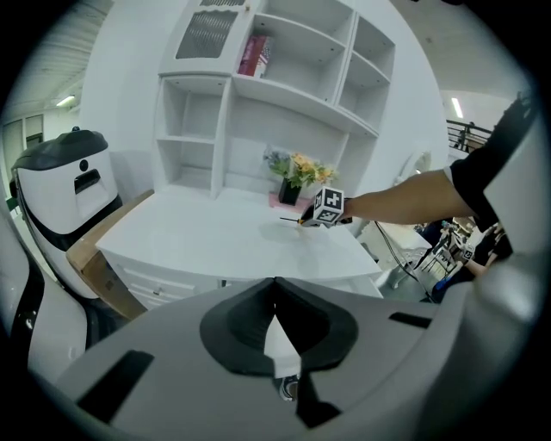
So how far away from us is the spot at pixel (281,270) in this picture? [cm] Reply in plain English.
It's roughly 33.9 cm from the lens.
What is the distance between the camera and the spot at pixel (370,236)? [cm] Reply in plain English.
About 101.3 cm.
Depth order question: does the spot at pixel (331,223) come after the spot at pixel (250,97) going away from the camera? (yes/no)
No
